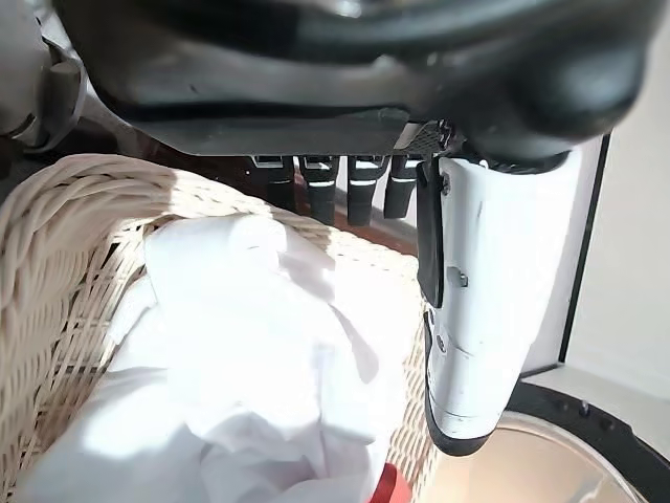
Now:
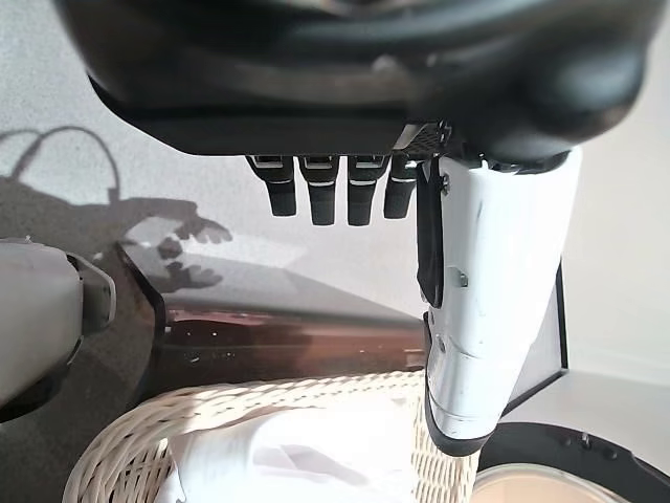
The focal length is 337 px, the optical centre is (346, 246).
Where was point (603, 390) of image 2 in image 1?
[596, 388]
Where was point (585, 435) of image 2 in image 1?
[585, 403]
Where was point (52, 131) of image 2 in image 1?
out of view
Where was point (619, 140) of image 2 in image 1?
out of view
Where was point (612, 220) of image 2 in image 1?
[649, 219]
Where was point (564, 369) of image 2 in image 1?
[560, 363]
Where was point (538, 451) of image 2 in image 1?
[532, 408]
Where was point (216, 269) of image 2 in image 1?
hidden
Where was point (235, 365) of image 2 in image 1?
hidden
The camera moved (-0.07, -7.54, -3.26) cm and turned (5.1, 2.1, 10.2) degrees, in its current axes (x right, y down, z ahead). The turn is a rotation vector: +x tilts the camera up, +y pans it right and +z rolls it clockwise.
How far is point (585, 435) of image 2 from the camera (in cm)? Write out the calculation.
In image 1: (585, 403)
Lens distortion: small
With the camera's turn undone = (585, 403) rotated by (-5.1, -2.1, -10.2) degrees = (603, 391)
Disparity in y = 391 - 435 = -44 px
Pixels from centre = 391 - 246 = 145 px
Depth = (focal length · move down - pixels from centre · move ahead) / disparity = (337 · (-7.54) - 145 · (-3.26)) / (-44) = (-2540.98 - (-472.7)) / (-44) = -2068.28 / (-44) = 47.0 cm
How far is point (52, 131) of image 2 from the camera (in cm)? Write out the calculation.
In image 1: out of view, so can't triangulate
Depth ≈ 44.2 cm
